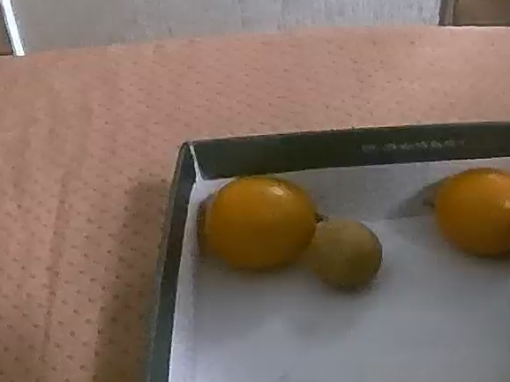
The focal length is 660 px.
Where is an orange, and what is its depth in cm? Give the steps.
Location: (480, 208)
Edge pixels: (474, 253), (489, 169)
Apparent span = √((489 - 474)² + (253 - 169)²) = 85 px
Actual span ≈ 3.0 cm
Distance from the camera = focal length · actual span / apparent span = 660 · 3.0 / 85 = 23.3 cm
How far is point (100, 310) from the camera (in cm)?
22.0
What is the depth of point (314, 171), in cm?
23.6
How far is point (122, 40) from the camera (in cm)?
38.4
